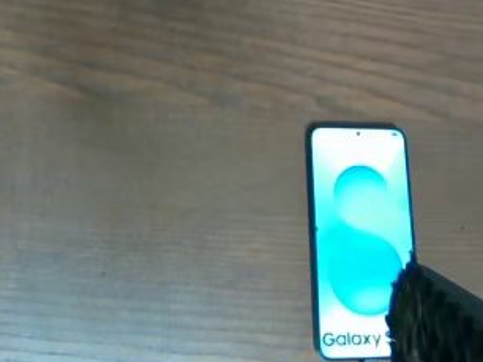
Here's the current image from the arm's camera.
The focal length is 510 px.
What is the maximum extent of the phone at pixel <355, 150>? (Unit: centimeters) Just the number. 15.8
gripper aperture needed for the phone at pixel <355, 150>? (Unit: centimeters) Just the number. 7.5
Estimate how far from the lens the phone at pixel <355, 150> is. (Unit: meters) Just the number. 0.368
